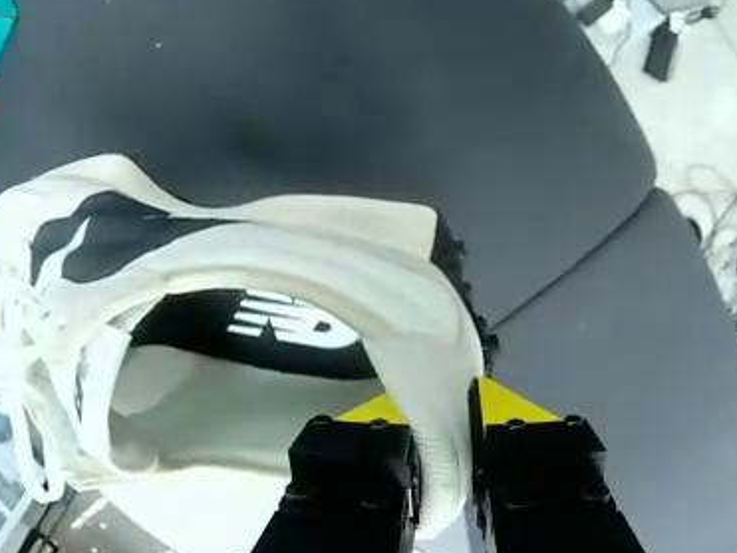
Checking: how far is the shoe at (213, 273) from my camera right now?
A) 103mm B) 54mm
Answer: A
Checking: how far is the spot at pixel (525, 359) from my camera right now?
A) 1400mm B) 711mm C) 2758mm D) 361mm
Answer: D
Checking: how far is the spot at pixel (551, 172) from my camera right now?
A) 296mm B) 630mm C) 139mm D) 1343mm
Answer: A
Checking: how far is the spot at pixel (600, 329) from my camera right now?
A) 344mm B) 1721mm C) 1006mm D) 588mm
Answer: A
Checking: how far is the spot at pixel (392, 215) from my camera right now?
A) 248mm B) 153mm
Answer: B
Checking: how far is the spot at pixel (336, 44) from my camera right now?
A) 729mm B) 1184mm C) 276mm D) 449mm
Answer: C
